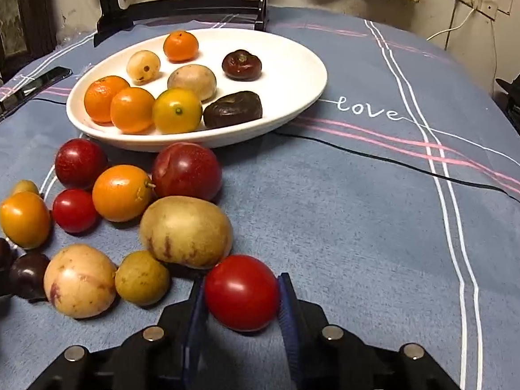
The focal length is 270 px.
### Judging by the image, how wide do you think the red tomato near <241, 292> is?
~3.2 centimeters

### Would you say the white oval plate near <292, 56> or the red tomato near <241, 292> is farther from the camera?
the white oval plate

